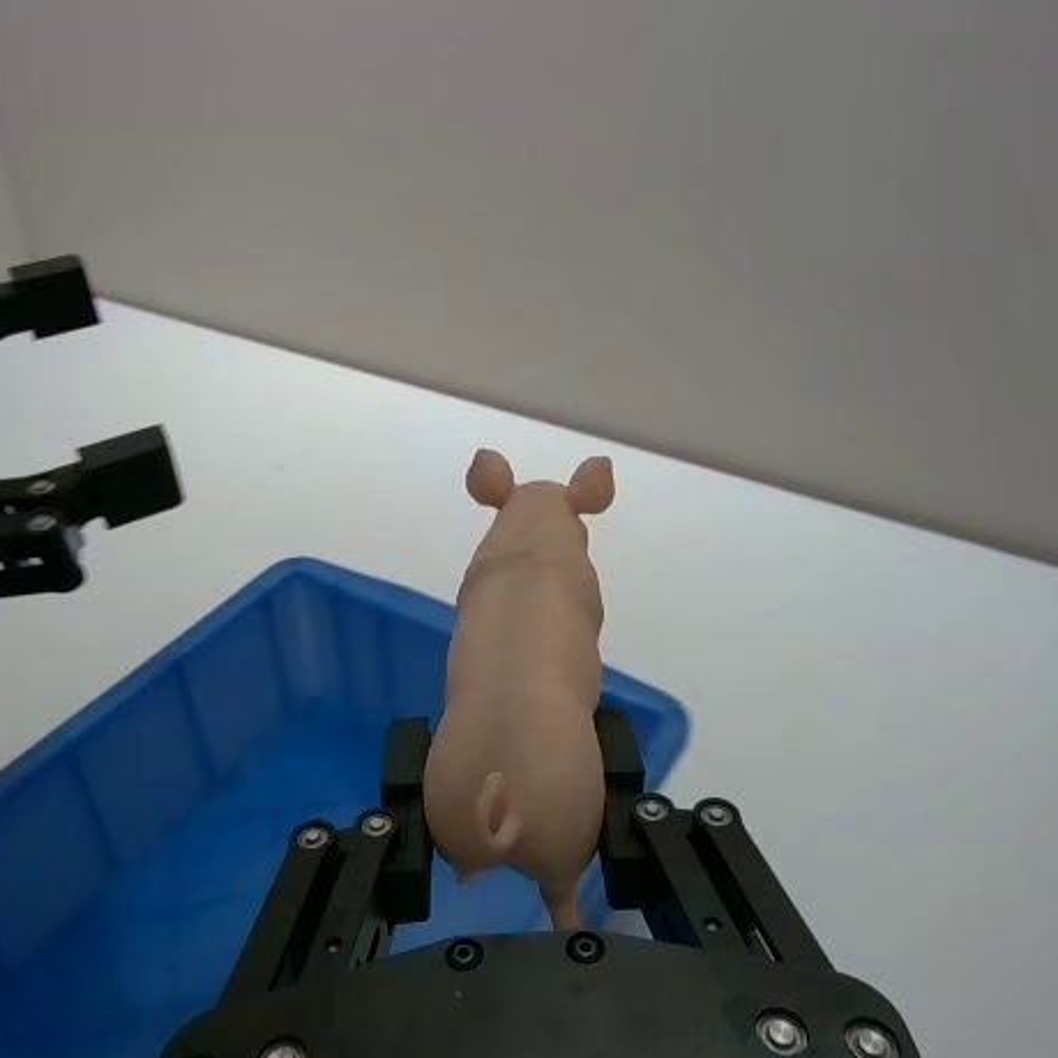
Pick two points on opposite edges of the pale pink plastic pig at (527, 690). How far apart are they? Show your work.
Physical span ≈ 2.7 cm
Edges: (449, 688), (598, 693)
Span in the image = √((598 − 449)² + (693 − 688)²) = 149 px
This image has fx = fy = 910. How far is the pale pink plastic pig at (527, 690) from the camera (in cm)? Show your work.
Depth = focal length × physical span / span in the image = 910 × 2.7 / 149 = 16.5 cm
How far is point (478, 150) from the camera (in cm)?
53.7
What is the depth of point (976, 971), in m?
0.291
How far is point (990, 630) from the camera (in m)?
0.422
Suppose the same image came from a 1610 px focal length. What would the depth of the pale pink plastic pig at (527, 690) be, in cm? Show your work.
Depth = focal length × physical span / span in the image = 1610 × 2.7 / 149 = 29.2 cm
